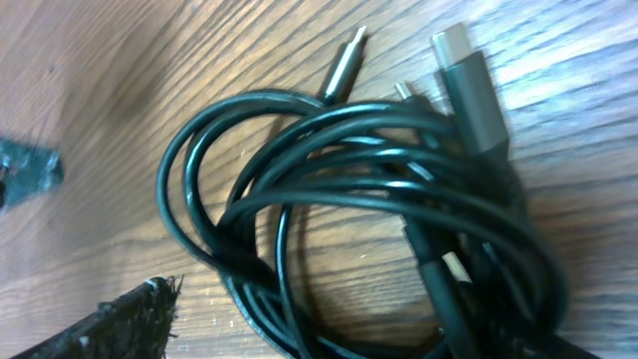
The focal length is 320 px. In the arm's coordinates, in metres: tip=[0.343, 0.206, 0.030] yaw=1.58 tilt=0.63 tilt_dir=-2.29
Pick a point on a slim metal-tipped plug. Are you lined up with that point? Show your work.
Slim metal-tipped plug: pixel (342, 74)
Going straight down, the gripper lands at: (364, 262)
Error right in the image ≈ -0.007 m
Error up in the image ≈ 0.074 m
Image right, in the arm's axes = (cos(yaw), sin(yaw)) = (cos(1.58), sin(1.58)) = (-0.009, 1.000)
Image up, in the arm's axes = (-sin(yaw), cos(yaw)) = (-1.000, -0.009)
Move = error right × image right + error up × image up = -0.007 × (-0.009, 1.000) + 0.074 × (-1.000, -0.009) = (-0.074, -0.008) m
New position = tip + move = (0.343, 0.206) + (-0.074, -0.008) = (0.269, 0.198) m
Distance to move = √((-0.074)² + (-0.008)²) = 0.074 m
Lined up (within 0.02 m)? 0.074 ≥ 0.02, so no
